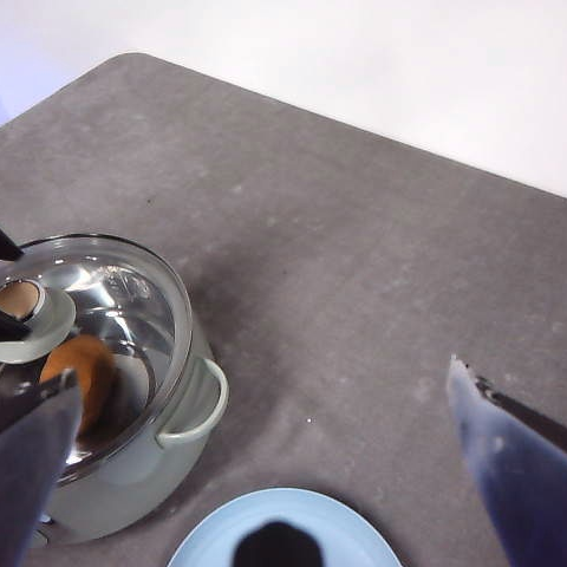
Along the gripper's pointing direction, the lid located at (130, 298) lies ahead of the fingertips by 0.354 meters.
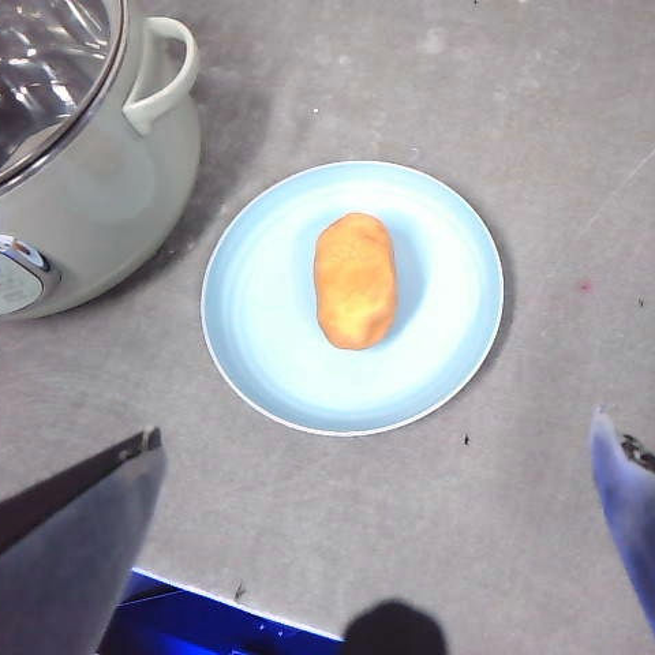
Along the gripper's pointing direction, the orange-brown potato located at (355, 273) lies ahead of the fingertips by 0.240 meters.
